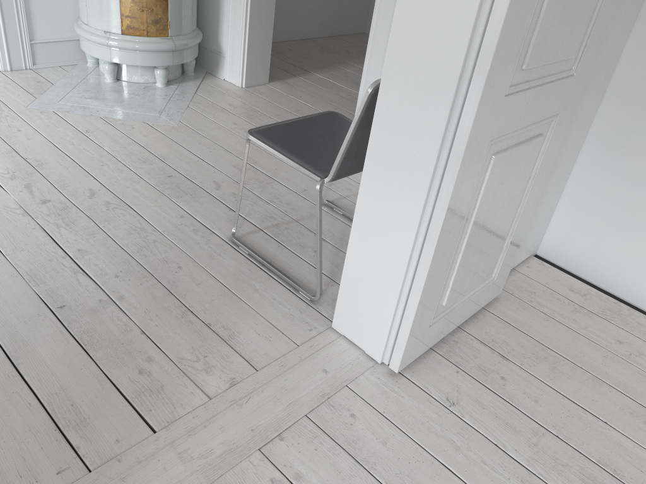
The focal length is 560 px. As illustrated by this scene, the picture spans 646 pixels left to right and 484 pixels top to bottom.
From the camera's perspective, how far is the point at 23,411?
4.75 ft

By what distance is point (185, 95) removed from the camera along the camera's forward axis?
3.48 meters

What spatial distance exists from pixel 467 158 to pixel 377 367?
0.75 metres

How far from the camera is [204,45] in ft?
12.7

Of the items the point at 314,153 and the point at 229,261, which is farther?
the point at 229,261

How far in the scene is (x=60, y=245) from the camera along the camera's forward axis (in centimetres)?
205

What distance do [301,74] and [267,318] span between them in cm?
274

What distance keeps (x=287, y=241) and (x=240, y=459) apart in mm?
1028

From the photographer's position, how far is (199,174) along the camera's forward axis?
265 cm

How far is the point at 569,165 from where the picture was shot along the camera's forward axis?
224cm

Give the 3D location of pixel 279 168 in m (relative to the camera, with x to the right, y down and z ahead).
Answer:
(-0.22, -0.36, 2.83)

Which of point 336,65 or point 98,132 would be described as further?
point 336,65

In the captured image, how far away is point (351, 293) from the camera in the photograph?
1764 mm

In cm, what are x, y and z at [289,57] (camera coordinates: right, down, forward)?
(-27, -147, 450)

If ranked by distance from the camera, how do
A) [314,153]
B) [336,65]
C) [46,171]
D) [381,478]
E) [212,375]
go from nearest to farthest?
[381,478], [212,375], [314,153], [46,171], [336,65]

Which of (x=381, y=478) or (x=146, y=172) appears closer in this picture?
(x=381, y=478)

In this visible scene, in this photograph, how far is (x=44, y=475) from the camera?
132cm

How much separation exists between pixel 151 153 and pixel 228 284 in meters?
1.11

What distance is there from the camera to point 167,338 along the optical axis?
1738mm

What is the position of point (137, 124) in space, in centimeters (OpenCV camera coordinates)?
(-100, -63, 302)

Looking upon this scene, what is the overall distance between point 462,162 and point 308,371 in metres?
0.78

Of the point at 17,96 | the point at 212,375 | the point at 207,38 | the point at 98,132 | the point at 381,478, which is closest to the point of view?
the point at 381,478

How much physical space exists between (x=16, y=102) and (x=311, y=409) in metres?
2.51
